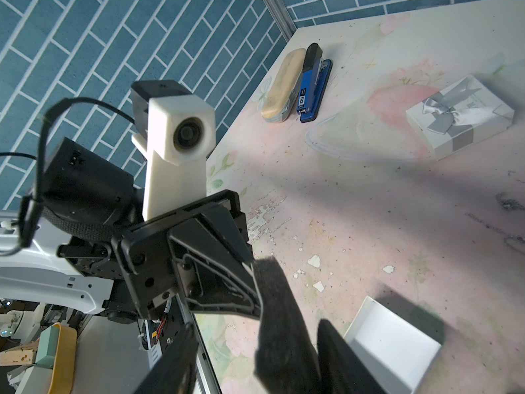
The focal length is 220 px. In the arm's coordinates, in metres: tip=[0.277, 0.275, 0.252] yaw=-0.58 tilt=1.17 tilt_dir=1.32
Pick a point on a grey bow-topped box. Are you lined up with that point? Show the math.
Grey bow-topped box: at (463, 115)
Where the gripper would land if lowered straight down: (382, 354)
Offset right in the picture: about 0.167 m
Offset up in the picture: about 0.227 m
Picture right, in the arm's axes = (cos(yaw), sin(yaw)) = (cos(-0.58), sin(-0.58)) = (0.836, -0.548)
Picture up, in the arm's axes = (-sin(yaw), cos(yaw)) = (0.548, 0.836)
Move = offset right * picture right + offset up * picture up = 0.167 * (0.836, -0.548) + 0.227 * (0.548, 0.836) = (0.264, 0.098) m
Target = tip + move = (0.277, 0.275) + (0.264, 0.098) = (0.541, 0.373) m
Length of the move = sqrt(0.264^2 + 0.098^2) = 0.282 m
Lined up (within 0.02 m)? 0.282 >= 0.02, so no
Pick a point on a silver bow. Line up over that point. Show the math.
Silver bow: at (439, 104)
Where the gripper would land if lowered straight down: (382, 354)
Offset right in the picture: about 0.153 m
Offset up in the picture: about 0.254 m
Picture right, in the arm's axes = (cos(yaw), sin(yaw)) = (cos(-0.58), sin(-0.58)) = (0.836, -0.548)
Picture up, in the arm's axes = (-sin(yaw), cos(yaw)) = (0.548, 0.836)
Move = offset right * picture right + offset up * picture up = 0.153 * (0.836, -0.548) + 0.254 * (0.548, 0.836) = (0.267, 0.129) m
Target = tip + move = (0.277, 0.275) + (0.267, 0.129) = (0.544, 0.404) m
Length of the move = sqrt(0.267^2 + 0.129^2) = 0.297 m
Lined up before moving (within 0.02 m)? 0.297 >= 0.02, so no
